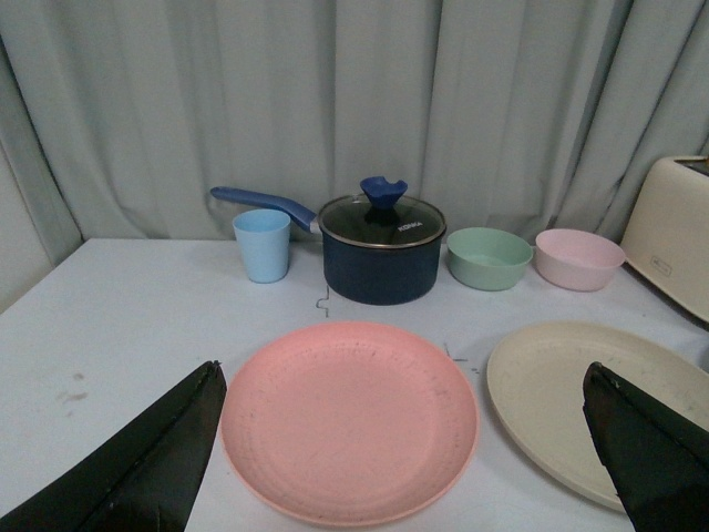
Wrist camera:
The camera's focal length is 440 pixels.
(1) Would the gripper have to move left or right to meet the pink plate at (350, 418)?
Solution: left
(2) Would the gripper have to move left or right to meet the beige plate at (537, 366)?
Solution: right
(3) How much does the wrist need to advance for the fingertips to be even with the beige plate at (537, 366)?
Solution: 27.6 centimetres
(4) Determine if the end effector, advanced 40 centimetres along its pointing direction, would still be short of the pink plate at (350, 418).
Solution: no
